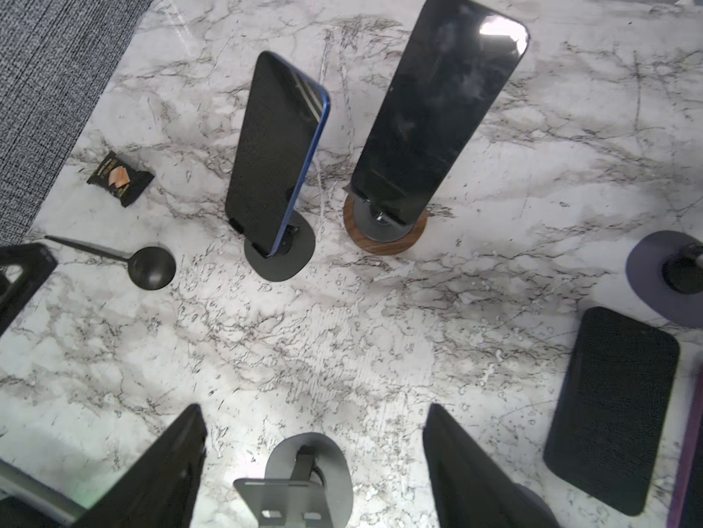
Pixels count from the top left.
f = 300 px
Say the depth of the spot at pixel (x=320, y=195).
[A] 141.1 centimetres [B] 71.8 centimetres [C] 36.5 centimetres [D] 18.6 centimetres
[C]
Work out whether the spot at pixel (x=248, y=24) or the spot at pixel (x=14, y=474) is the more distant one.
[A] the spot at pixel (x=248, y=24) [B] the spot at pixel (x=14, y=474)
[A]
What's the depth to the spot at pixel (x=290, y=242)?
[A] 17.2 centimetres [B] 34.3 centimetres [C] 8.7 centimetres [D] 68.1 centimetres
[B]
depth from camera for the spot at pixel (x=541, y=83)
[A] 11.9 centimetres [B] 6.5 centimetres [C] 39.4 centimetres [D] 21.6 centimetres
[C]
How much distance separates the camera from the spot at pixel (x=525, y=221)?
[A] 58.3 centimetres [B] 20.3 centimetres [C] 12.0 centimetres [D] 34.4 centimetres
[D]
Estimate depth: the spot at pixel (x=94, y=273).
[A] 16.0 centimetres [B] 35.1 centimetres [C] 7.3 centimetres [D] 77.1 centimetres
[B]
